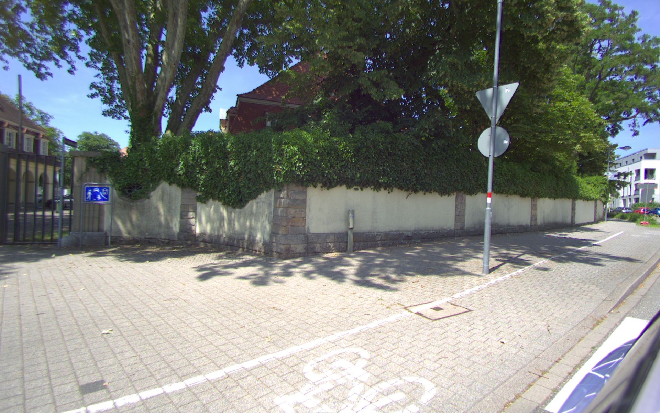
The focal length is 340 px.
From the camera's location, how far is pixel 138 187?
449 inches

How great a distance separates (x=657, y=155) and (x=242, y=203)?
97766 mm

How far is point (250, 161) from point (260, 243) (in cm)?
209

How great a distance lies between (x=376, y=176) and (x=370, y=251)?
6.46ft

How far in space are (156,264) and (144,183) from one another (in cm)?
447

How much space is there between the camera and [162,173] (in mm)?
10688

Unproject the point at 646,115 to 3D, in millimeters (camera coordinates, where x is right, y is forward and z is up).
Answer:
(25629, 27280, 6726)

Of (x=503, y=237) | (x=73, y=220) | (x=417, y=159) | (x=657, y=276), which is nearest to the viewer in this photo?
(x=657, y=276)

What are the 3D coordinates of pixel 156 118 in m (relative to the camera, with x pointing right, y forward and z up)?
(-6.49, 13.12, 3.09)

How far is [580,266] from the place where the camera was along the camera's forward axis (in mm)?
7253

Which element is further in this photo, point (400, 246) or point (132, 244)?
point (132, 244)

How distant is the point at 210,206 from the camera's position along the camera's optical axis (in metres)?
10.4

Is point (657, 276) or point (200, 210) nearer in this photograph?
point (657, 276)

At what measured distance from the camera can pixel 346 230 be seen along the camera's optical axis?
914 cm

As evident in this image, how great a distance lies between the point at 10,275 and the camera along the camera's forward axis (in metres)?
6.28

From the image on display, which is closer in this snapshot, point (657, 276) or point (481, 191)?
point (657, 276)

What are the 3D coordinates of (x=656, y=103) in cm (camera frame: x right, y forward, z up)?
(2327, 2401, 671)

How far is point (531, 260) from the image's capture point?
7816 millimetres

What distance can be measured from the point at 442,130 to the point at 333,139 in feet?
13.0

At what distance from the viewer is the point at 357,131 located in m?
9.16

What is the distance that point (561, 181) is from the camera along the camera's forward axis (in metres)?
16.5

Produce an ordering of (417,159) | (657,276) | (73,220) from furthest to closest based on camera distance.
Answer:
(73,220), (417,159), (657,276)

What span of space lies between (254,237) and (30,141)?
3410 cm
